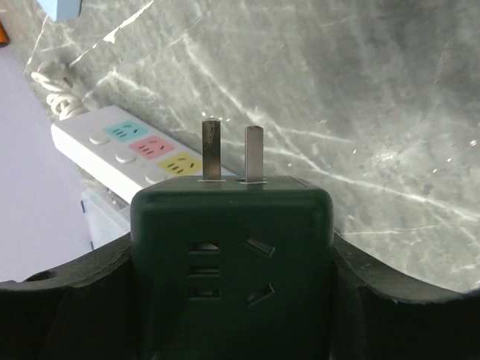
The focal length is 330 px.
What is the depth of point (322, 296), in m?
0.088
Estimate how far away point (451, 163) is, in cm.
18.6
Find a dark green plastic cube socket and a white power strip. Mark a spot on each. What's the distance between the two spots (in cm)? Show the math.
Dark green plastic cube socket: at (232, 238), depth ≈ 8.4 cm
White power strip: at (117, 148), depth ≈ 31.1 cm
Difference in the image plane ≈ 13.5 cm
Depth difference = 31.1 - 8.4 = 22.7 cm
Total distance = √(difference in the image plane² + depth difference²) = √(13.5² + 22.7²) = 26.4 cm
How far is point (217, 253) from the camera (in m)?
0.085
